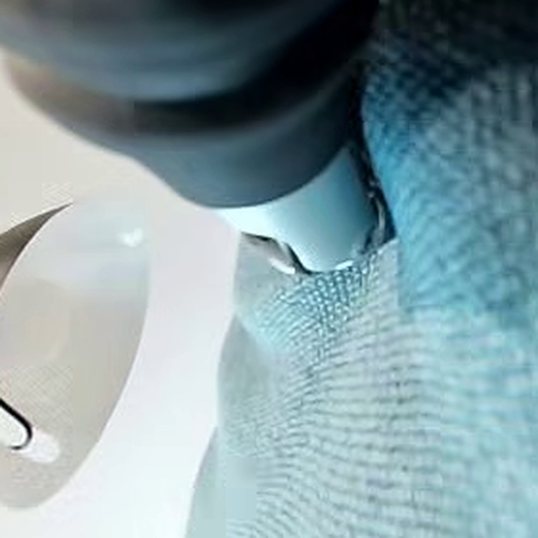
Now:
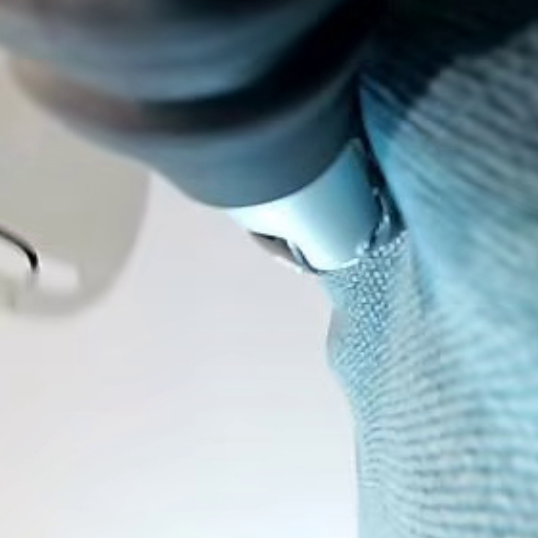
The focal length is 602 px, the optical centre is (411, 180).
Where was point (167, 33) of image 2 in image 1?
on the gripper
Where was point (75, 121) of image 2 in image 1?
on the gripper
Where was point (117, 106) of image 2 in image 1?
on the gripper
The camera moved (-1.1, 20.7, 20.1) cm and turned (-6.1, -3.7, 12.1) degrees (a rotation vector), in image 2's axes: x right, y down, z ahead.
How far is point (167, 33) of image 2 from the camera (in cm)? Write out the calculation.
In image 1: it moves with the camera, so can't triangulate
Depth by eye ≈ 6.2 cm
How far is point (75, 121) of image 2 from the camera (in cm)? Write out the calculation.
In image 1: it moves with the camera, so can't triangulate
Depth by eye ≈ 8.0 cm
